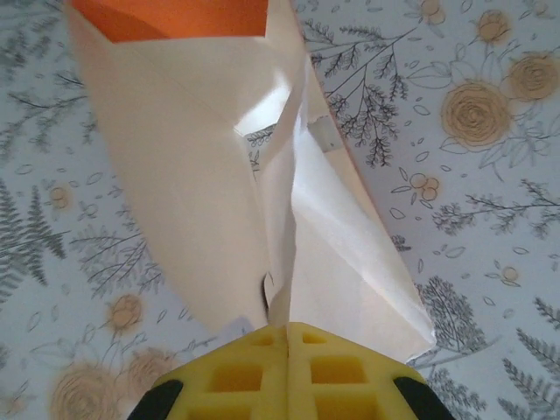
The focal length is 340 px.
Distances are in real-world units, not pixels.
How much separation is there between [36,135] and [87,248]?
80mm

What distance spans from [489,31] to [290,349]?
0.226 m

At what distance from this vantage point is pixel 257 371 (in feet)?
0.229

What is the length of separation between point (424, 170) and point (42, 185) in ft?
0.758

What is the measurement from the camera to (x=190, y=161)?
0.197 metres

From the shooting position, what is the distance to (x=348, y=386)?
0.198 ft

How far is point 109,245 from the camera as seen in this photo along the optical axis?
0.203 metres

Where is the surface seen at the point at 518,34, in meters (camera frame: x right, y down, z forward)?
(0.141, -0.105, 0.202)

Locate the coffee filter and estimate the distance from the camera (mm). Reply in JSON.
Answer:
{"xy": [202, 175], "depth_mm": 197}

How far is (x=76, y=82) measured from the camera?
21.4 centimetres

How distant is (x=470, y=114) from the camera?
0.199m

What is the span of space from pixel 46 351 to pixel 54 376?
0.050ft

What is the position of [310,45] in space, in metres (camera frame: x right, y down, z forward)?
(0.017, -0.101, 0.208)

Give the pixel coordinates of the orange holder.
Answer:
(167, 16)

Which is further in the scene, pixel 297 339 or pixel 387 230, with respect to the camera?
pixel 387 230

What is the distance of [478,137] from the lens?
0.648 feet

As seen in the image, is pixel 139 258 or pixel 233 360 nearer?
pixel 233 360

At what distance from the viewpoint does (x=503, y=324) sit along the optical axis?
0.613 ft
